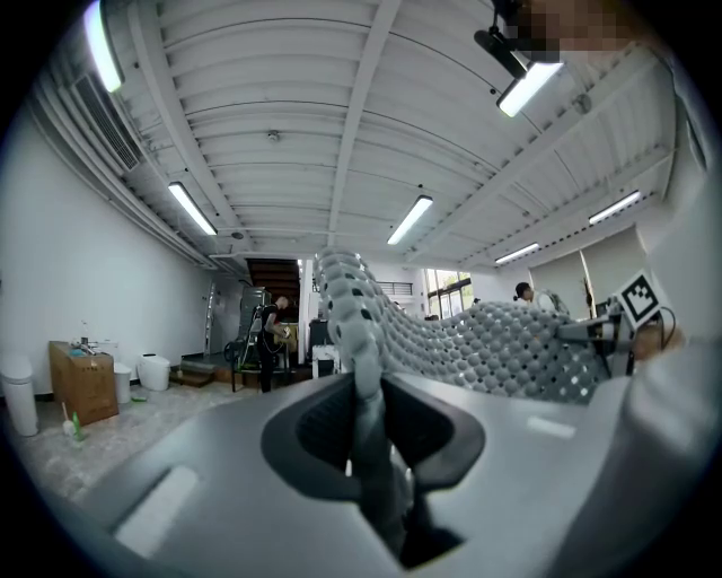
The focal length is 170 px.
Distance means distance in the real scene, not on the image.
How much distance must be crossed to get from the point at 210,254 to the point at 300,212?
2.341 meters

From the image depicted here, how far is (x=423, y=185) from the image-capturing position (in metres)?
1.965

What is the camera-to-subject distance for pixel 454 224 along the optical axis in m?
2.447

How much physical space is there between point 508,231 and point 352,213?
3178 mm

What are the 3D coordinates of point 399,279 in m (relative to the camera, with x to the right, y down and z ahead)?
(1.104, -0.247, 5.499)

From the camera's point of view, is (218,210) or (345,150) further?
(218,210)

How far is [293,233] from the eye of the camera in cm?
295.2

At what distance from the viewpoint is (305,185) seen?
1903mm

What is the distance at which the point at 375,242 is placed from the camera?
344.9 cm

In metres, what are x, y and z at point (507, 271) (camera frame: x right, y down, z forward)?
(4.009, -0.440, 4.039)

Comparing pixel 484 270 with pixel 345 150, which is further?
pixel 484 270

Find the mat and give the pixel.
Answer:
(485, 340)

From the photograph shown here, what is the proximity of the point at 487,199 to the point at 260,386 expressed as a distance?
15.392 ft

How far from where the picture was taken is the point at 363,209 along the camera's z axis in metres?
2.452

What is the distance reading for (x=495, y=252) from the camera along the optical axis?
3460 mm

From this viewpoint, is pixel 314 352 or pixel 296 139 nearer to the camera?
pixel 296 139

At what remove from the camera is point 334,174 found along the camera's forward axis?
178.2 centimetres

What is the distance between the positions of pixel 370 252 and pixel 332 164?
7.355ft
